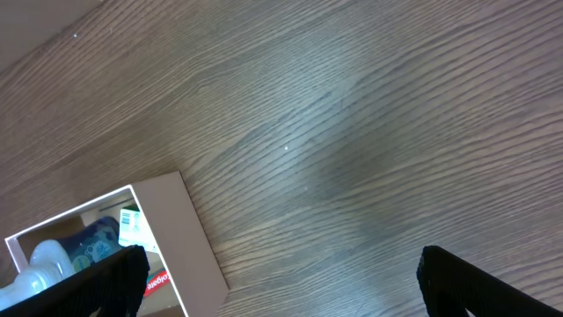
The spot at pixel (91, 180) has a depth from the camera of 16.9 inches.
Measured from the camera, the spot at pixel (147, 77) is 15.6 inches away.
The distance between the lens and the spot at pixel (291, 143) is 14.6 inches.
From where the picture was taken, the spot at pixel (93, 47) is about 16.0 inches away.
The camera sees the spot at pixel (311, 248) at a depth of 14.9 inches.
The spot at pixel (265, 37) appears at a camera distance of 14.3 inches.
The distance between the lens and the spot at pixel (63, 272) is 12.7 inches.
